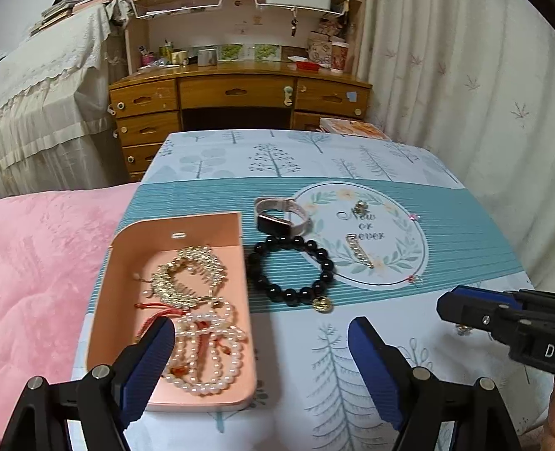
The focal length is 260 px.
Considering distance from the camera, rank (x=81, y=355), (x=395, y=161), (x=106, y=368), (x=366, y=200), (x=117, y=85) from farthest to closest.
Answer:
(x=117, y=85), (x=395, y=161), (x=366, y=200), (x=81, y=355), (x=106, y=368)

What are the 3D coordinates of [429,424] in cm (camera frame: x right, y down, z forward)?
(4.4, 5.2, 4.5)

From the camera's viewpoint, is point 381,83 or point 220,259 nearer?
point 220,259

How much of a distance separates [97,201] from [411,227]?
0.671 meters

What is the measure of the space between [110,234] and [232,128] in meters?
0.831

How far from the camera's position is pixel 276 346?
202 millimetres

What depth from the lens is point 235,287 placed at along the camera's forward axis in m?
0.240

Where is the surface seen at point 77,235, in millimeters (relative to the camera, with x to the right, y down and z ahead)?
(-432, 9, 433)

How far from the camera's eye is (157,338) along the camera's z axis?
0.087 meters

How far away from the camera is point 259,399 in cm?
16.6

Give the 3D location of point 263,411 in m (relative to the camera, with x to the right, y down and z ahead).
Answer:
(-0.008, 0.142, 0.158)

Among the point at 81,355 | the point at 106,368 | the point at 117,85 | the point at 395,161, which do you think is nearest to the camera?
the point at 106,368

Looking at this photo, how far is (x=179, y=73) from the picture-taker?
886mm

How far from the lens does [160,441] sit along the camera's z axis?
0.414ft

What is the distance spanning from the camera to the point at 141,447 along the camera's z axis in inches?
4.65

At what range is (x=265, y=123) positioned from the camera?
1.103 metres

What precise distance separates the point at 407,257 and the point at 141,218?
34.8cm

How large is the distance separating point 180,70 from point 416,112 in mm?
998

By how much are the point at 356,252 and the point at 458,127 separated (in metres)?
0.604

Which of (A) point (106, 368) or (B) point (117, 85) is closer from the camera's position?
(A) point (106, 368)

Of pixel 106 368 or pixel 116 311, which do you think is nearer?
pixel 106 368

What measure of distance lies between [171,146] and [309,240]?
34.7 cm

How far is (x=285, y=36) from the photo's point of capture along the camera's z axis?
3.976 ft
